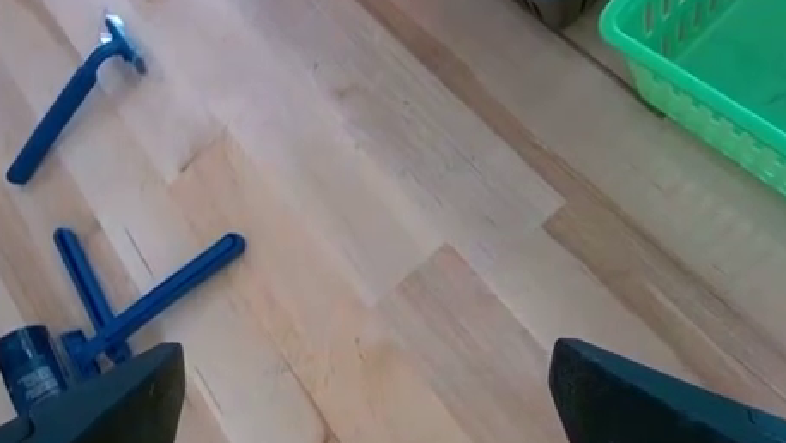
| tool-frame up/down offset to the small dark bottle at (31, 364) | down by 84 mm |
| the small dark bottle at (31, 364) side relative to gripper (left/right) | left |
